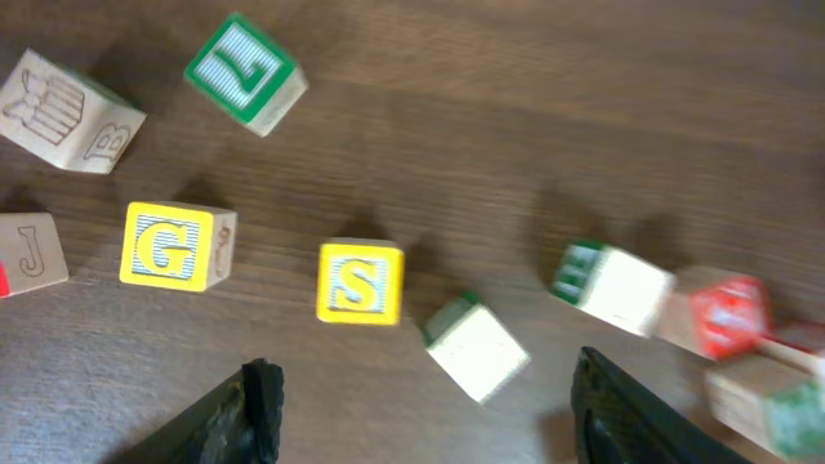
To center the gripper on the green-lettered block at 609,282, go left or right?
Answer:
The green-lettered block at 609,282? right.
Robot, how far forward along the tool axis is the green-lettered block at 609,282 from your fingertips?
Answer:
Estimated 9.1 cm.
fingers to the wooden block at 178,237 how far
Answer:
Estimated at 11.8 cm.
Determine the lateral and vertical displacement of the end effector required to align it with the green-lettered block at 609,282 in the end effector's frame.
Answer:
Move 9.0 cm right and 3.2 cm down.
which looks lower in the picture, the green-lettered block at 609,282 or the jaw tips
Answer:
The jaw tips are lower in the picture.
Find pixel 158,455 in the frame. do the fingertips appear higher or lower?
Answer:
The fingertips are higher in the frame.
